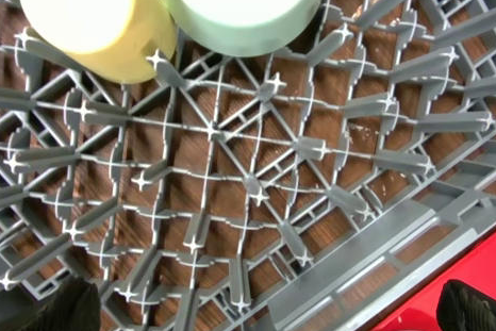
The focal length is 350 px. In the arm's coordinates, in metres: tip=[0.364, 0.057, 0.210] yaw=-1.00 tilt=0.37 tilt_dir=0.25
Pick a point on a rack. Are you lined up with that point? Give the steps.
Rack: pixel (246, 188)
Spot straight below the gripper: (238, 190)
Gap right in the image: about 0.005 m
Gap up in the image: about 0.005 m
Image right, in the arm's axes = (cos(yaw), sin(yaw)) = (cos(-1.00), sin(-1.00)) = (0.540, -0.841)
Image up, in the arm's axes = (-sin(yaw), cos(yaw)) = (0.841, 0.540)
Move = gap right * image right + gap up * image up = 0.005 * (0.540, -0.841) + 0.005 * (0.841, 0.540) = (0.007, -0.002) m
Target = tip + move = (0.364, 0.057) + (0.007, -0.002) = (0.371, 0.055) m
Length of the move = sqrt(0.007^2 + (-0.002)^2) = 0.007 m
Lined up (within 0.02 m)? 0.007 < 0.02, so yes
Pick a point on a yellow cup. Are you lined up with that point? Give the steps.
Yellow cup: pixel (87, 25)
Spot straight below the gripper: (238, 190)
Gap right in the image: about -0.082 m
Gap up in the image: about 0.104 m
Image right, in the arm's axes = (cos(yaw), sin(yaw)) = (cos(-1.00), sin(-1.00)) = (0.540, -0.841)
Image up, in the arm's axes = (-sin(yaw), cos(yaw)) = (0.841, 0.540)
Move = gap right * image right + gap up * image up = -0.082 * (0.540, -0.841) + 0.104 * (0.841, 0.540) = (0.043, 0.125) m
Target = tip + move = (0.364, 0.057) + (0.043, 0.125) = (0.407, 0.182) m
Length of the move = sqrt(0.043^2 + 0.125^2) = 0.132 m
Lined up (within 0.02 m)? 0.132 >= 0.02, so no
